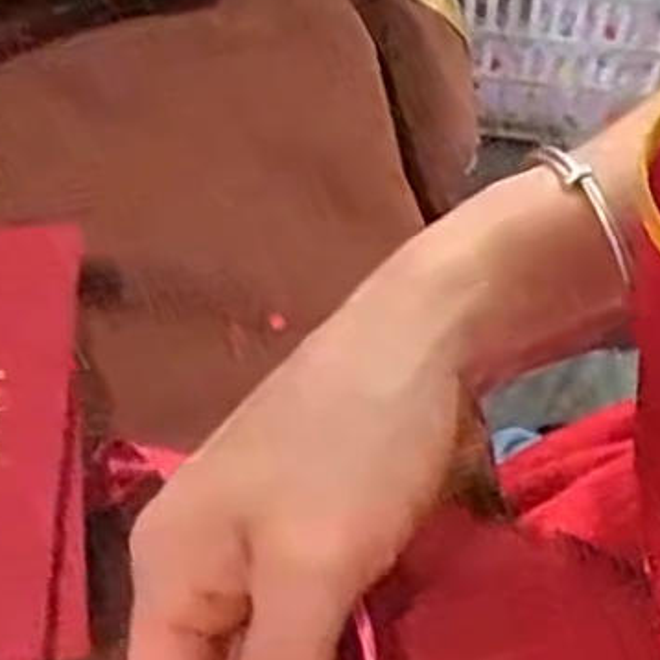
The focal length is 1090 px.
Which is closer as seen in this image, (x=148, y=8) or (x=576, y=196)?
(x=576, y=196)

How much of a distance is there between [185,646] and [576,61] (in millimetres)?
905

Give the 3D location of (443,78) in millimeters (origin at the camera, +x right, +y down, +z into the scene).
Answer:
(54, -119, 516)

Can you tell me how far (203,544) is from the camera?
23.8 centimetres

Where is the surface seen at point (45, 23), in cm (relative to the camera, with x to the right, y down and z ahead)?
(-11.2, -12.2, 44.5)

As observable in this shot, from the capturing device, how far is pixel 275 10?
1.485 ft

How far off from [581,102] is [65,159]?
0.734 m

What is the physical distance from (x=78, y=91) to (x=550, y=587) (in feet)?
0.913

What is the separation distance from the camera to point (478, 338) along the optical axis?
0.251m

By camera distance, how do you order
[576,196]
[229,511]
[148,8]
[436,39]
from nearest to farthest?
[229,511] → [576,196] → [148,8] → [436,39]

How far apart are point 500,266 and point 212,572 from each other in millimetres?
96

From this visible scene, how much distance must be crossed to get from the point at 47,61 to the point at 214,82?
67mm

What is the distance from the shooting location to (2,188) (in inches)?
18.19

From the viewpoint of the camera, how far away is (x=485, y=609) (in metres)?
0.288

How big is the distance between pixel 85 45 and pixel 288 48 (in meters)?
0.082

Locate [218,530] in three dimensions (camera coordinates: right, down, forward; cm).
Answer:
(-2.3, 4.3, 23.7)

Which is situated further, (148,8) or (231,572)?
(148,8)

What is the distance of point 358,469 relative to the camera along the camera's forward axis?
23.7 cm

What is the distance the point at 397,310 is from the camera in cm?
24.7

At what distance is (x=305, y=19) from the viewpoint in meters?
0.460

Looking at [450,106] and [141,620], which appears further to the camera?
[450,106]

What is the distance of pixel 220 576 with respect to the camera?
0.779ft

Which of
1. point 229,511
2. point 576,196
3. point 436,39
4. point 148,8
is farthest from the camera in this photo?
point 436,39
